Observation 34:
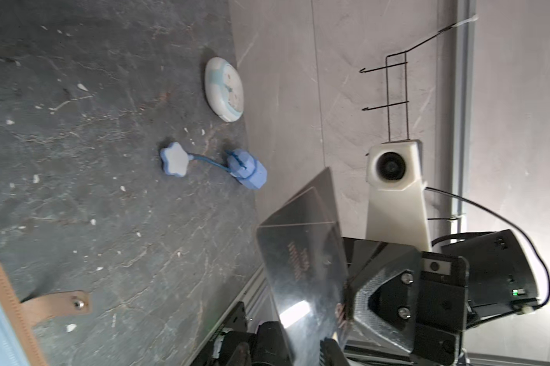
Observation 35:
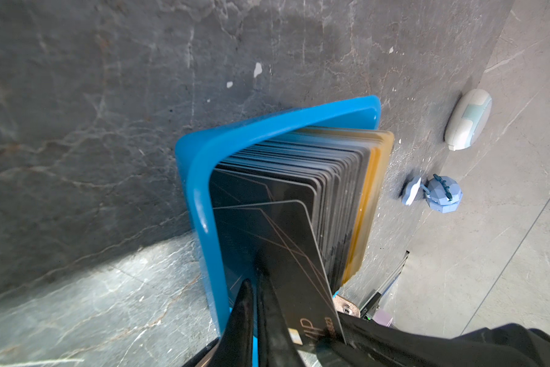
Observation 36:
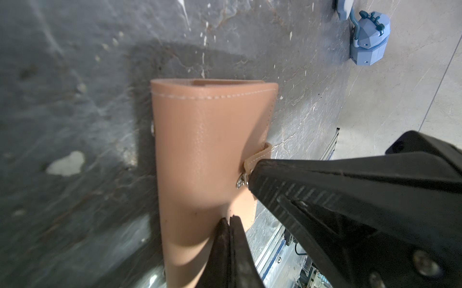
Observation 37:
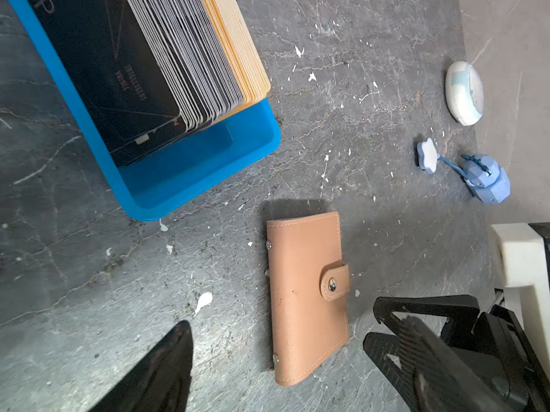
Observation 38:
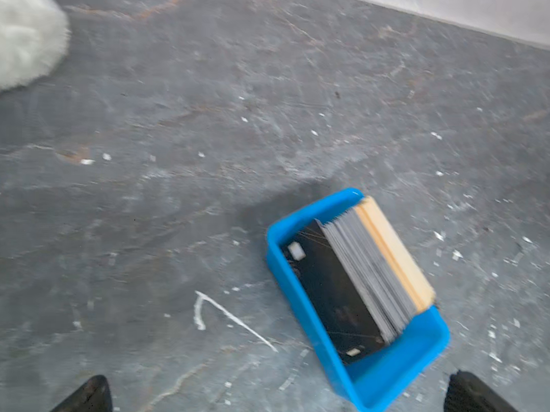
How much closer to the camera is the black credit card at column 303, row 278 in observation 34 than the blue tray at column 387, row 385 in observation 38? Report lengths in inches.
5.3
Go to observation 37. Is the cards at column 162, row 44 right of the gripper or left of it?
left
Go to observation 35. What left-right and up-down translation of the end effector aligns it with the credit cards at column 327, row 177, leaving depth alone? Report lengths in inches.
right by 1.0, up by 2.1
